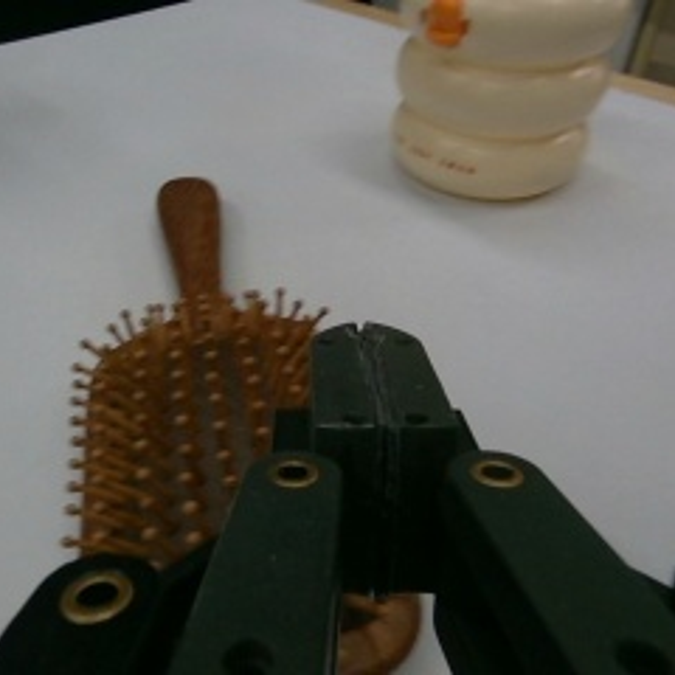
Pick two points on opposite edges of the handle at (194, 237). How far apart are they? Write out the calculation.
Actual span ≈ 2.2 cm
Edges: (166, 239), (217, 236)
Span in pixels = √((217 - 166)² + (239 - 236)²) = 51 px
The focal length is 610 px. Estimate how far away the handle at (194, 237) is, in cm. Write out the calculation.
Distance = focal length · actual span / span in pixels = 610 · 2.2 / 51 = 26.3 cm
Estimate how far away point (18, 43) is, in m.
0.498
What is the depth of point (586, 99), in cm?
28.3
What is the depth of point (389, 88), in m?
0.427
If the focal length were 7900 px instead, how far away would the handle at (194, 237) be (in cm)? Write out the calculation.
Distance = focal length · actual span / span in pixels = 7900 · 2.2 / 51 = 340.8 cm
